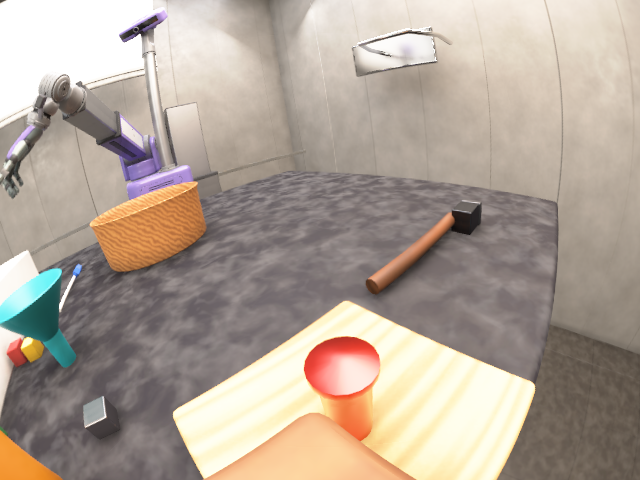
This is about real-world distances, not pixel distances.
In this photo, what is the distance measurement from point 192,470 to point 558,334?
1.632 m

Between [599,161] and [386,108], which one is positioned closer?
[599,161]

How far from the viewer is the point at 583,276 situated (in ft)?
2.683

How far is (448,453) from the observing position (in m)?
0.084

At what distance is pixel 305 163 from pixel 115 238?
6.047 feet

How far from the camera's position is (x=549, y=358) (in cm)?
84.3

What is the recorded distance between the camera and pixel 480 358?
0.566 feet

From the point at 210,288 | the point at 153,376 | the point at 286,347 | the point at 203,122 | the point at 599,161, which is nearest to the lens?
the point at 286,347

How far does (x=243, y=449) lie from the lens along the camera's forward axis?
10.1 cm

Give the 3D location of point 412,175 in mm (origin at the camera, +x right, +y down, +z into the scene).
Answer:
(533, -372, 1425)

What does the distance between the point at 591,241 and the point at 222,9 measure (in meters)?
2.735

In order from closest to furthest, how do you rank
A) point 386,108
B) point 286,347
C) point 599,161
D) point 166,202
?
1. point 286,347
2. point 166,202
3. point 599,161
4. point 386,108

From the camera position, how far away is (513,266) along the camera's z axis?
27.1cm

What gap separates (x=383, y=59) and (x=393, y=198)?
0.928m

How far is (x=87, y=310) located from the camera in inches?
12.15

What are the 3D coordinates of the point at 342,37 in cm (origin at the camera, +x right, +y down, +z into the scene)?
(14.3, -128.3, 132.3)

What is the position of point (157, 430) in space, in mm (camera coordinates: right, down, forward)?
(-130, 152, 143)

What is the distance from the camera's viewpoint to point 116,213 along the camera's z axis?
1.714 ft

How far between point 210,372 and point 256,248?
0.255m

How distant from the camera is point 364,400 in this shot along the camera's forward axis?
86mm

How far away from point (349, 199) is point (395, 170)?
1.018m

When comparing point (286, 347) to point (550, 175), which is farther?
point (550, 175)

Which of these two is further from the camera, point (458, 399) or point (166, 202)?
point (166, 202)
